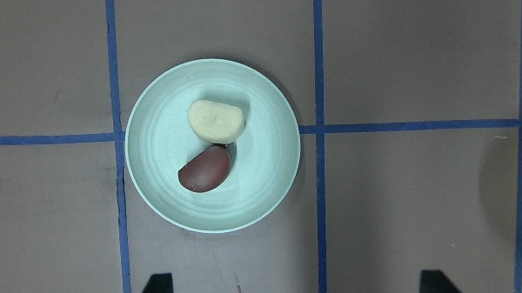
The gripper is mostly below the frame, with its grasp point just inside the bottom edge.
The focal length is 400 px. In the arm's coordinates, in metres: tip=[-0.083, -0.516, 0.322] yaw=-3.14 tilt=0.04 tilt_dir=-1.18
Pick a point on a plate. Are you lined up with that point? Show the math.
Plate: pixel (162, 143)
Going straight down, the gripper lands at: (277, 166)
Offset right in the image ≈ -0.137 m
Offset up in the image ≈ 0.026 m
Image right, in the arm's axes = (cos(yaw), sin(yaw)) = (cos(-3.14), sin(-3.14)) = (-1.000, -0.002)
Image up, in the arm's axes = (-sin(yaw), cos(yaw)) = (0.002, -1.000)
Move = offset right × image right + offset up × image up = -0.137 × (-1.000, -0.002) + 0.026 × (0.002, -1.000) = (0.137, -0.026) m
Target = tip + move = (-0.083, -0.516) + (0.137, -0.026) = (0.054, -0.542) m
Distance to move = √(0.137² + (-0.026)²) = 0.139 m
Lined up (within 0.02 m)? 0.139 ≥ 0.02, so no
